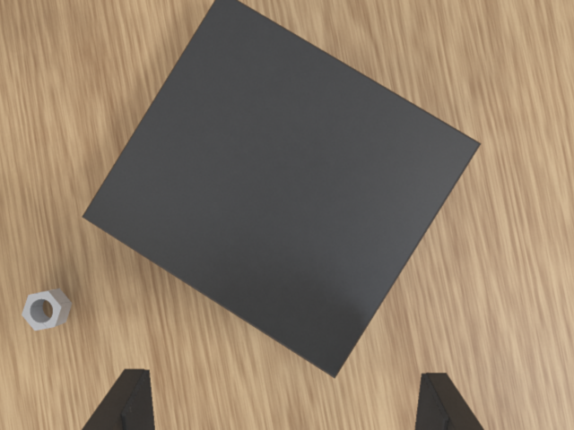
the box at x=280, y=183 observed depth: 4.8 inches
estimated depth of the nut at x=38, y=313: 5.7 inches
estimated depth of the surface at x=266, y=263: 4.8 inches
the surface at x=570, y=116 ↔ the nut at x=38, y=313 distance: 8.0 inches
